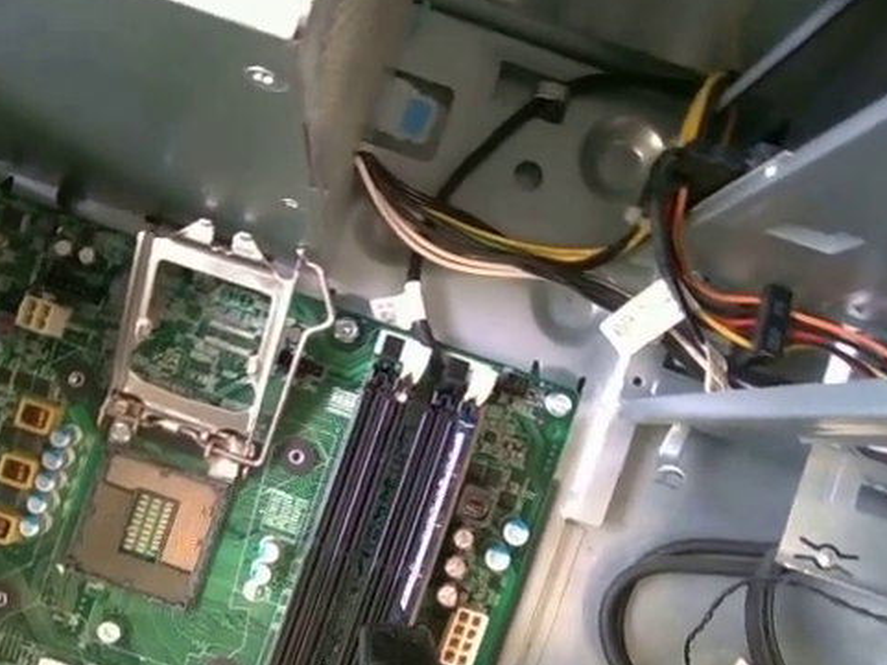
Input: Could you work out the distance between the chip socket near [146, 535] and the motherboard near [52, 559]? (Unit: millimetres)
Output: 32 millimetres
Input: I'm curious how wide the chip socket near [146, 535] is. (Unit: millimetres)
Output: 41 millimetres
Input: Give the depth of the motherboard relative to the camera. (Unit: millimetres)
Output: 234 millimetres
